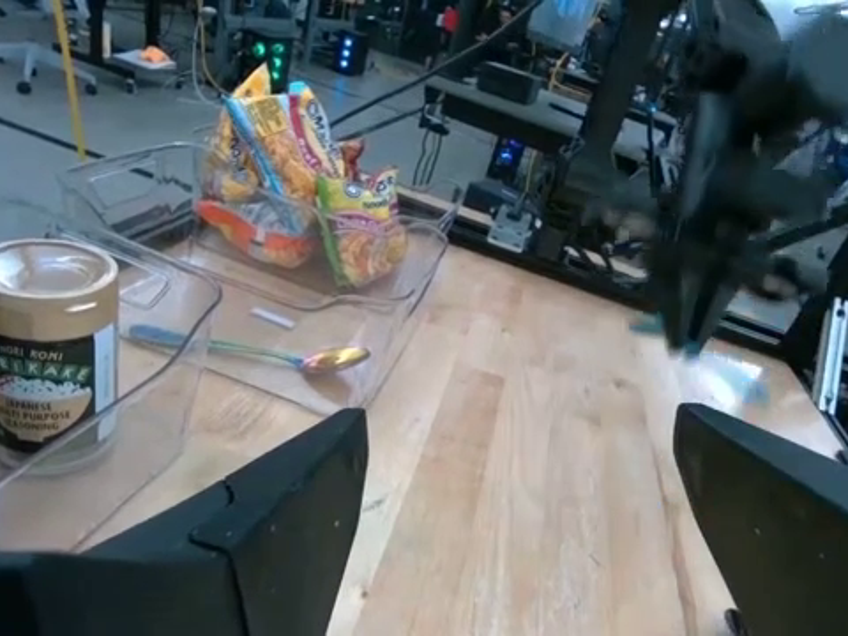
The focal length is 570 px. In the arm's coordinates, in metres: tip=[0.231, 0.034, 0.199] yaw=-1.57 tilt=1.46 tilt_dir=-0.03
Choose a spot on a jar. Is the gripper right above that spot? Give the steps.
Jar: at (41, 280)
Spot straight below the gripper: below the image
Error right in the image ~ -0.189 m
Error up in the image ~ 0.153 m
Image right, in the arm's axes = (cos(yaw), sin(yaw)) = (cos(-1.57), sin(-1.57)) = (0.001, -1.000)
Image up, in the arm's axes = (-sin(yaw), cos(yaw)) = (1.000, 0.001)
Move = error right * image right + error up * image up = -0.189 * (0.001, -1.000) + 0.153 * (1.000, 0.001) = (0.153, 0.189) m
Goal = tip + move = (0.231, 0.034) + (0.153, 0.189) = (0.384, 0.223) m
Length of the move = sqrt(0.153**2 + 0.189**2) = 0.243 m
Lined up (within 0.02 m)? 0.243 >= 0.02, so no
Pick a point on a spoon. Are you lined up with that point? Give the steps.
Spoon: at (331, 361)
Spot straight below the gripper: below the image
Error right in the image ~ -0.066 m
Error up in the image ~ 0.304 m
Image right, in the arm's axes = (cos(yaw), sin(yaw)) = (cos(-1.57), sin(-1.57)) = (0.001, -1.000)
Image up, in the arm's axes = (-sin(yaw), cos(yaw)) = (1.000, 0.001)
Move = error right * image right + error up * image up = -0.066 * (0.001, -1.000) + 0.304 * (1.000, 0.001) = (0.304, 0.066) m
Goal = tip + move = (0.231, 0.034) + (0.304, 0.066) = (0.535, 0.100) m
Length of the move = sqrt(0.304**2 + 0.066**2) = 0.311 m
Lined up (within 0.02 m)? 0.311 >= 0.02, so no
